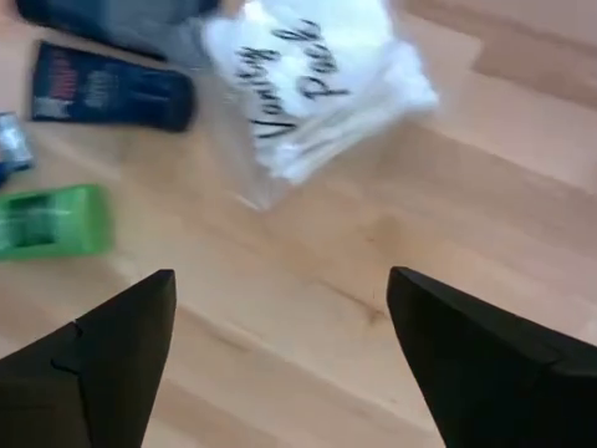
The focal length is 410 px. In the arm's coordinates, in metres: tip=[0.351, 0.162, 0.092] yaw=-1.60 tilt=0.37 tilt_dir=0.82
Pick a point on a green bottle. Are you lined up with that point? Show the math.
Green bottle: pixel (51, 223)
Spot straight below the gripper: (329, 237)
Error right in the image ≈ -0.136 m
Error up in the image ≈ 0.006 m
Image right, in the arm's axes = (cos(yaw), sin(yaw)) = (cos(-1.60), sin(-1.60)) = (-0.029, -1.000)
Image up, in the arm's axes = (-sin(yaw), cos(yaw)) = (1.000, -0.029)
Move = error right · image right + error up · image up = -0.136 · (-0.029, -1.000) + 0.006 · (1.000, -0.029) = (0.010, 0.136) m
Target = tip + move = (0.351, 0.162) + (0.010, 0.136) = (0.361, 0.298) m
Length of the move = √(0.010² + 0.136²) = 0.136 m
Lined up (within 0.02 m)? 0.136 ≥ 0.02, so no
